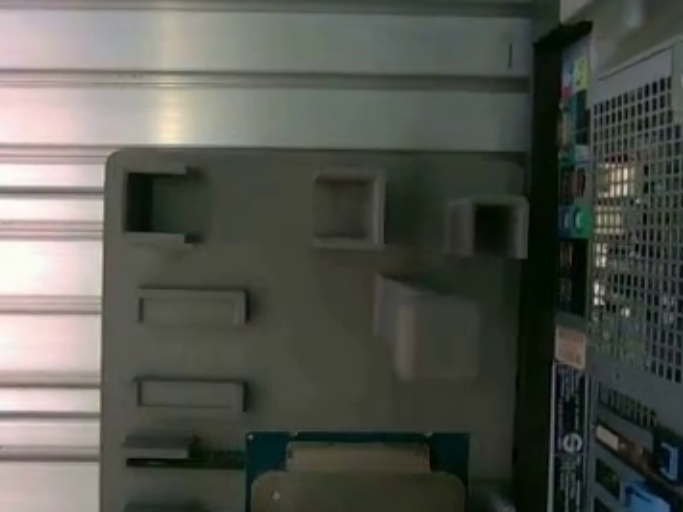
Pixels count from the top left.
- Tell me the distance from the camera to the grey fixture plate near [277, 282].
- The camera is 39.2 cm from the grey fixture plate near [277, 282].
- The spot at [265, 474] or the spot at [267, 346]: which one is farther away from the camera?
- That's the spot at [267, 346].
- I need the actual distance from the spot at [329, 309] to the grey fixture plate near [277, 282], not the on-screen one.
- They're about 3.0 cm apart.
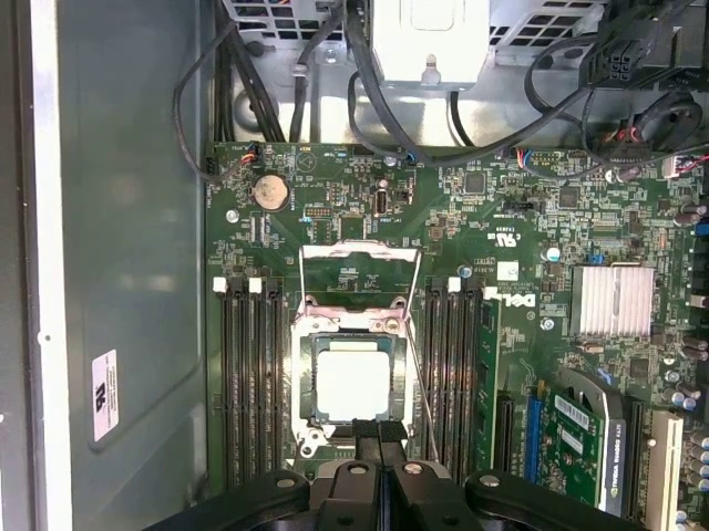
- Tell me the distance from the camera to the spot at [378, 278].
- The camera is 27.2 cm from the spot at [378, 278].
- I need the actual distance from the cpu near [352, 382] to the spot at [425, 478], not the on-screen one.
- They're about 16.2 cm apart.
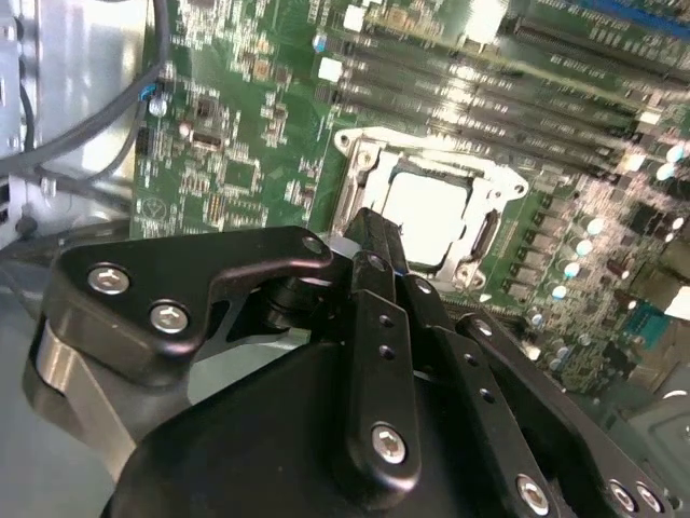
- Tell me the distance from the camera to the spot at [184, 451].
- The camera is 5.6 cm from the spot at [184, 451].
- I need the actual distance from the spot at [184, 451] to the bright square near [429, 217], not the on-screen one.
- They're about 18.2 cm apart.
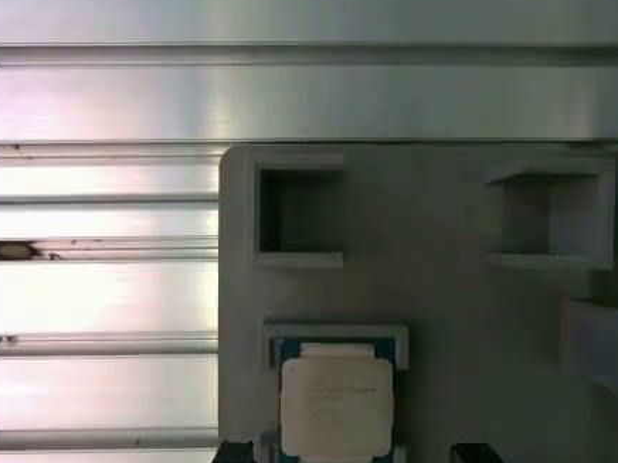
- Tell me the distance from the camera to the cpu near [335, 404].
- The camera is 21.2 cm from the cpu near [335, 404].
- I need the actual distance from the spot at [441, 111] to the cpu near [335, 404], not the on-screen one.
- They're about 12.6 cm apart.
